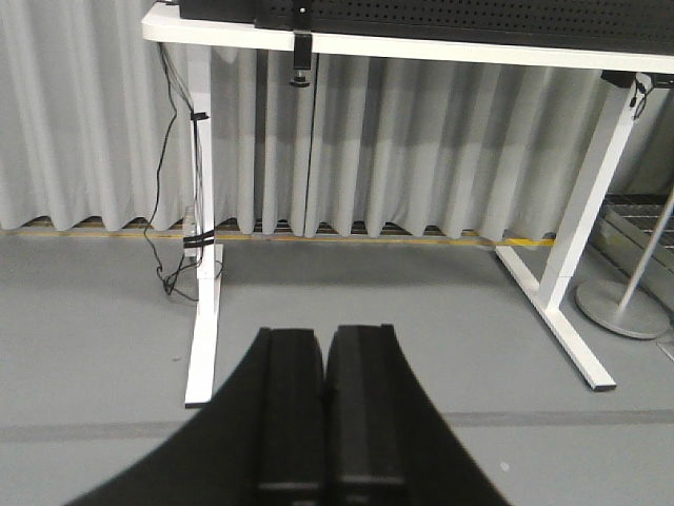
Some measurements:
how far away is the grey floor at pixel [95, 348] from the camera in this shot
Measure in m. Around 1.356 m.
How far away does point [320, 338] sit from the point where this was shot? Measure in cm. 146.1 cm from the camera.
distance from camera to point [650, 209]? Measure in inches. 77.3 in from the camera.
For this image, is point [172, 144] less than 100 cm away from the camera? No.
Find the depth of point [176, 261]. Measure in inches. Its depth is about 67.3 in.
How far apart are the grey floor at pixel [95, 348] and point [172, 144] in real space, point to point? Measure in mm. About 696 mm.
